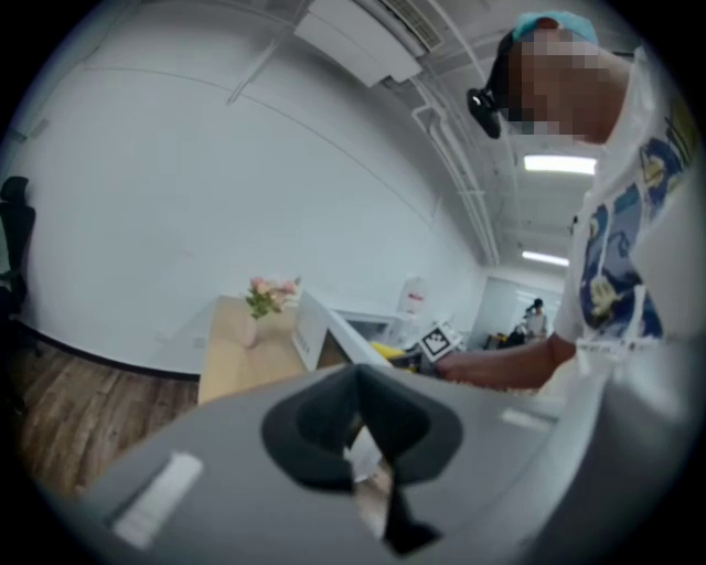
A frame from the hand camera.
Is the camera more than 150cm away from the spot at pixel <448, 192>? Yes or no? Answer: Yes
